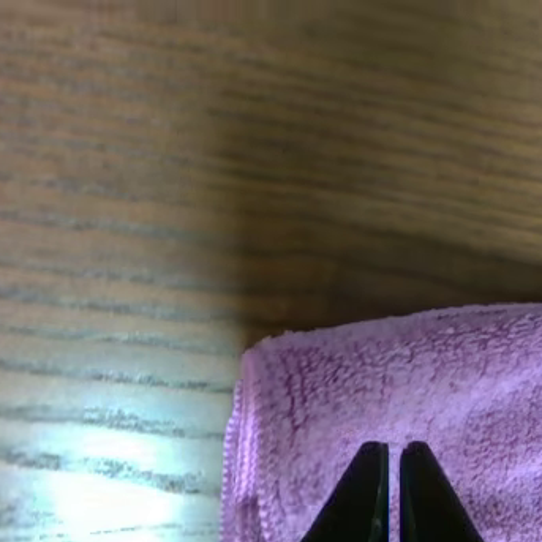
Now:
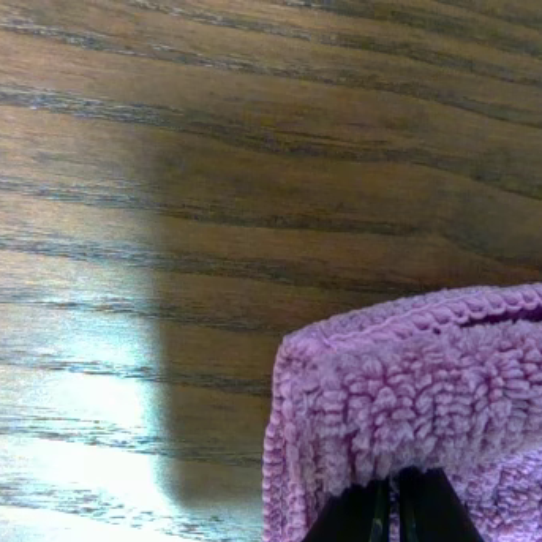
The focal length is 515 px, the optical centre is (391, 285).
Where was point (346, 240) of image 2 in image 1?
[271, 299]
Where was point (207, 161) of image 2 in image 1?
[192, 257]
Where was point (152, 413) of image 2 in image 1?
[153, 406]
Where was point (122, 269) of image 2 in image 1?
[141, 318]
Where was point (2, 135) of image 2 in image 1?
[79, 246]
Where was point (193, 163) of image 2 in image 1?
[184, 258]
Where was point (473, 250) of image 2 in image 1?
[344, 302]
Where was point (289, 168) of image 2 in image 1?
[238, 260]
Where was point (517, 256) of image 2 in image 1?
[370, 305]
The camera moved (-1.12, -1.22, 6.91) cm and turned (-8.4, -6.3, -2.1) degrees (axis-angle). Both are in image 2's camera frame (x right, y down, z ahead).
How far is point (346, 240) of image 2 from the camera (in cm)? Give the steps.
Match in image 1: (271, 299)
Lens distortion: small
Corrected for the turn = (271, 299) rotated by (8.4, 6.3, 2.1) degrees = (330, 220)
Disparity in y = 220 - 240 = -20 px
Pixels from centre = 220 - 285 = -65 px
Depth = (focal length * move down - pixels from centre * move ahead) / disparity = (515 * (-1.22) - (-65) * 6.91) / (-20) = (-628.3 - (-449.15)) / (-20) = -179.15 / (-20) = 9.0 cm
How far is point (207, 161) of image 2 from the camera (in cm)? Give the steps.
Match in image 1: (192, 257)
Lens distortion: small
Corrected for the turn = (192, 257) rotated by (8.4, 6.3, 2.1) degrees = (254, 176)
Disparity in x = 254 - 207 = 47 px
Pixels from centre = 254 - 391 = -137 px
Depth = (focal length * move right - pixels from centre * move ahead) / disparity = (515 * (-1.12) - (-137) * 6.91) / 47 = (-576.8 - (-946.67)) / 47 = 369.87 / 47 = 7.9 cm
